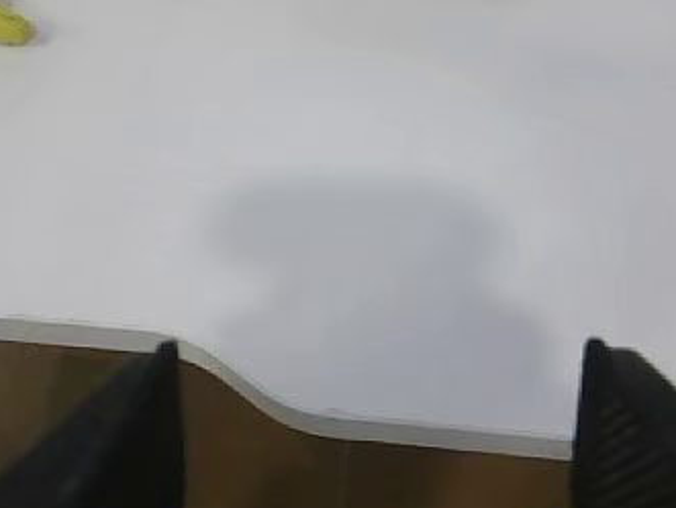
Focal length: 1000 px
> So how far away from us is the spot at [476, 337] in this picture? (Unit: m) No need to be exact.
About 0.34 m from the camera.
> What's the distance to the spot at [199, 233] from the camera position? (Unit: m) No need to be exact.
0.36 m from the camera.
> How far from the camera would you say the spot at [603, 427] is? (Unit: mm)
Maybe 109 mm.
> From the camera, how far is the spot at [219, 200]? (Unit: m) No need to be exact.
Approximately 0.37 m.
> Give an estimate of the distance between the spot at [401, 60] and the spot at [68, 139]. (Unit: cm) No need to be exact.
Looks like 14 cm.
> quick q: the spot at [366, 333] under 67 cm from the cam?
Yes.
